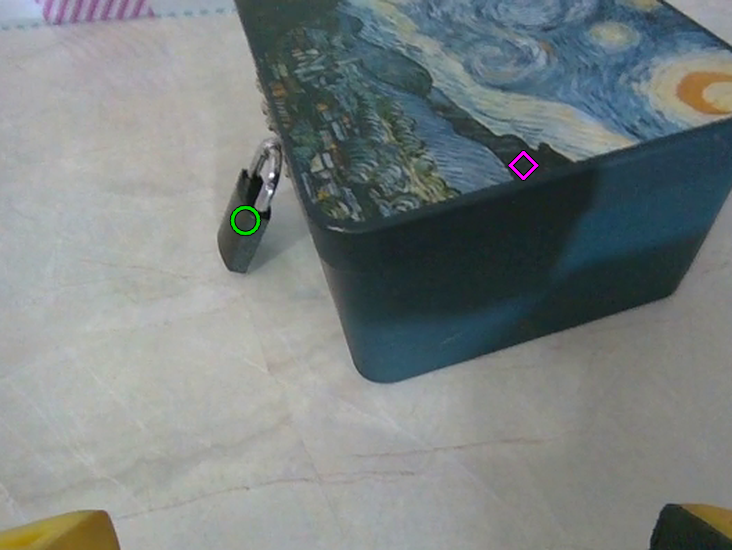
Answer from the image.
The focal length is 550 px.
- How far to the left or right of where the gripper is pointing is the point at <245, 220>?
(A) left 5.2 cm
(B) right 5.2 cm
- A
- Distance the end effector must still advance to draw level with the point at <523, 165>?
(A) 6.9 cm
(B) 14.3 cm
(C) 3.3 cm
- A
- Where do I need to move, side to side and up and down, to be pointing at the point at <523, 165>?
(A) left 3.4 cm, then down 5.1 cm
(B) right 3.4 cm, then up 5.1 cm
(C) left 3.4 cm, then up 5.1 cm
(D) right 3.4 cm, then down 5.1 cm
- B
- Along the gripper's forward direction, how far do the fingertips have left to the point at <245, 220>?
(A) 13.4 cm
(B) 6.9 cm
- A
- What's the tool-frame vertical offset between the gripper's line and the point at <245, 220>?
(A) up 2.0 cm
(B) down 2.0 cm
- A
